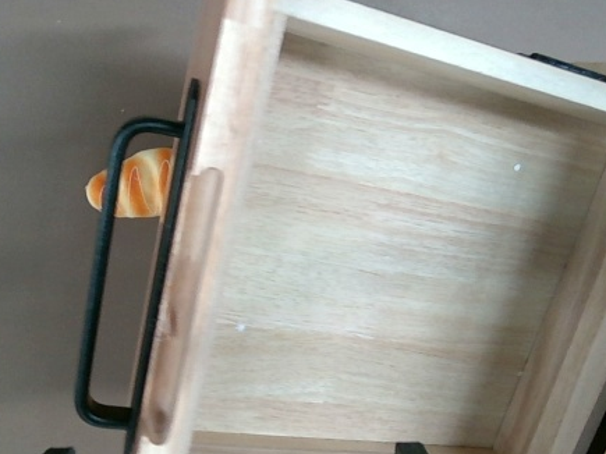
1. Estimate the distance between the camera and the small orange striped bread roll @ (146,170). Report lengths in centimetres. Format: JSON
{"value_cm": 48.0}
2. What's the forward offset of the black handle @ (96,414) from the fingertips along the tool axis (centimetres)? Format: JSON
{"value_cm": 11.5}
3. How big is the sideways gap from the hand to the black handle @ (96,414), and which way (centimetres)? Format: JSON Count left as positive.
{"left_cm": 8.0}
4. can u tell if the small orange striped bread roll @ (146,170) is left or right of gripper
Format: JSON
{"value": "left"}
5. wrist camera: gripper needs up or down to point at the small orange striped bread roll @ (146,170)? Format: JSON
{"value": "up"}
